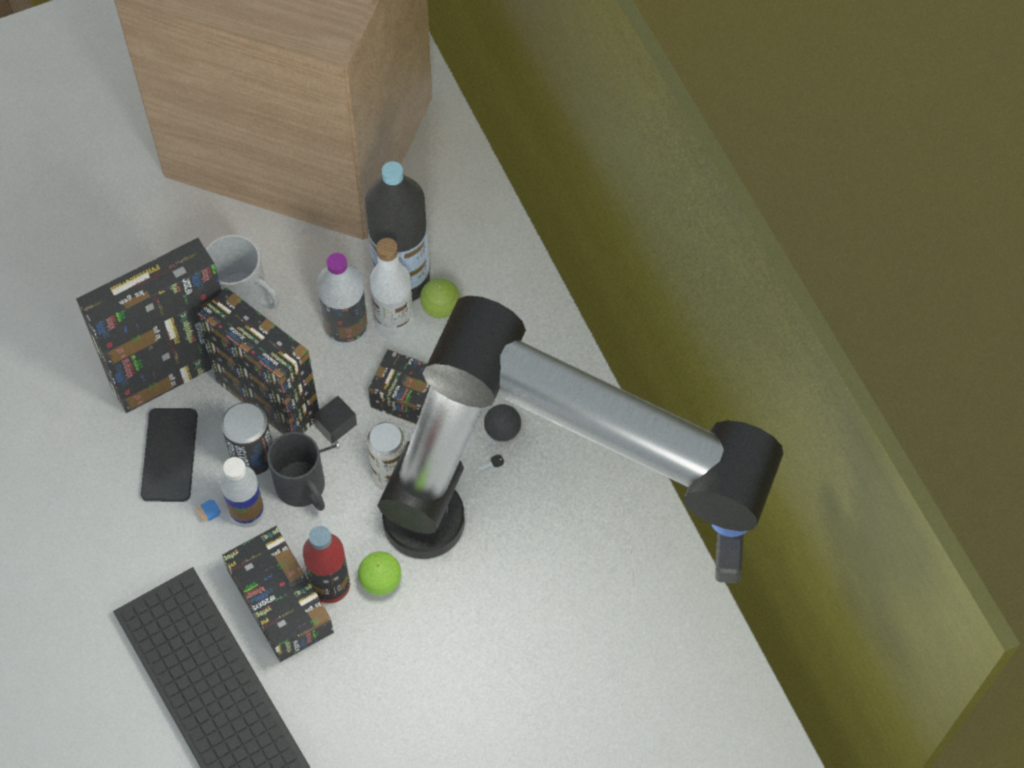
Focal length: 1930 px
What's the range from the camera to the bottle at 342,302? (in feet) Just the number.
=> 9.4
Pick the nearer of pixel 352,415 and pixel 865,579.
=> pixel 865,579
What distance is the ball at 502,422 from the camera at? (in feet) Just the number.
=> 9.4
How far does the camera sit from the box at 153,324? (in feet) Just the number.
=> 9.1
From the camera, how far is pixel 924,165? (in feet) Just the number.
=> 13.5
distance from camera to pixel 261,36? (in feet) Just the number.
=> 8.8
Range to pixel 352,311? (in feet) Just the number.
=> 9.5
